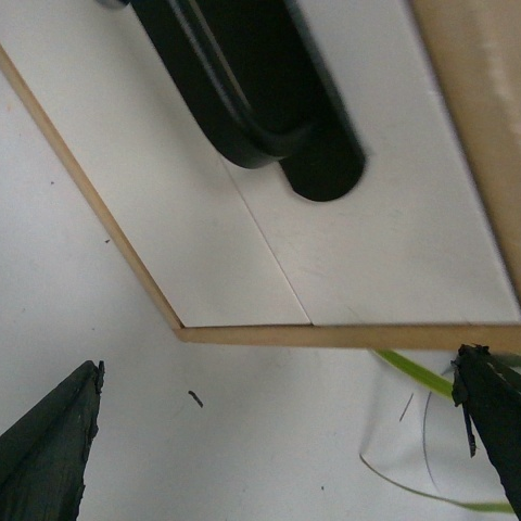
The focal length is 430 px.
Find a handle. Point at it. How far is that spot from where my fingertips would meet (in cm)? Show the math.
Where the fingertips would meet: at (258, 362), depth ≈ 10.0 cm
Handle: at (256, 88), depth ≈ 11.0 cm
Ahead = object depth - fingertip depth = 11.0 - 10.0 = 1.0 cm
Right of the fingertips ≈ 0.0 cm
Down from the fingertips ≈ -6.8 cm
Distance = √(ahead² + right² + down²) = √(1.0² + 0.0² + (-6.8)²) = 6.9 cm
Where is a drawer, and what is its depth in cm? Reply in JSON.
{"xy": [397, 240], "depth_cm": 13.5}
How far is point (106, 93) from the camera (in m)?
0.19
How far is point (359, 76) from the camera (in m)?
0.12
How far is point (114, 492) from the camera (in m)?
0.24
